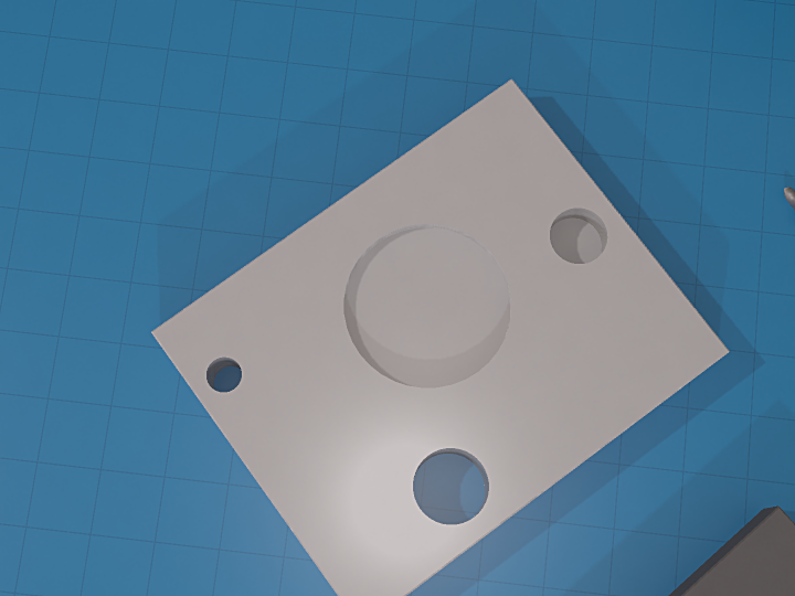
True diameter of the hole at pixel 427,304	52 mm
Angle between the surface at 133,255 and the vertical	90°
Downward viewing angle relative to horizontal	78°
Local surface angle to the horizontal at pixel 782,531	0°
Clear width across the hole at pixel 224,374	11 mm
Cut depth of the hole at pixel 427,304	4 mm
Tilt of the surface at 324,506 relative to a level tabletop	0°
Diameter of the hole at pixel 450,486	23 mm
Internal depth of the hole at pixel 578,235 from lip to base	12 mm
